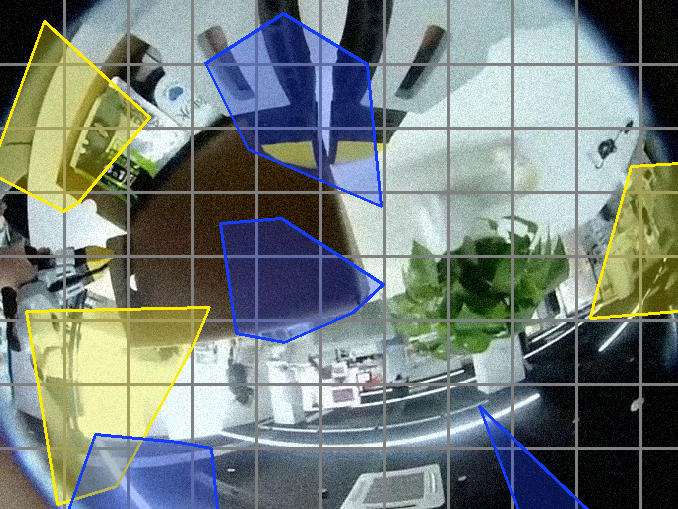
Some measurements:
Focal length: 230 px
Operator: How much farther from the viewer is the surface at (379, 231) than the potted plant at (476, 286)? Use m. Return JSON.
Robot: {"value_m": 0.21}
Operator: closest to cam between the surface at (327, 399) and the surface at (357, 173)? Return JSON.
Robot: {"value": "surface at (357, 173)"}
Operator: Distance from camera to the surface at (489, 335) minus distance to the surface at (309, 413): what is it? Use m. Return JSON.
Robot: {"value_m": -5.18}
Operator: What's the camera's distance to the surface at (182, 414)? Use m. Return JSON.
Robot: {"value_m": 3.31}
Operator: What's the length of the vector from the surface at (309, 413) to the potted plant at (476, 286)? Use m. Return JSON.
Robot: {"value_m": 6.76}
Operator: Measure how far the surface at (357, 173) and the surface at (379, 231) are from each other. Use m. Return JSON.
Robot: {"value_m": 0.19}
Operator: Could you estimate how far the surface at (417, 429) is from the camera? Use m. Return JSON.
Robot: {"value_m": 3.60}
